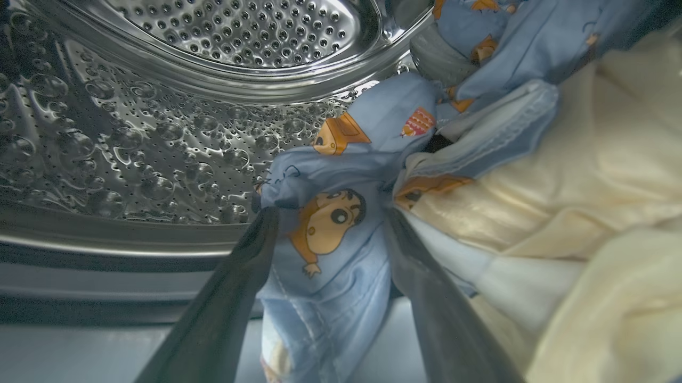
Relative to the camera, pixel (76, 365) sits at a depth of 10.3 cm.
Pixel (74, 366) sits 10.3 cm from the camera.
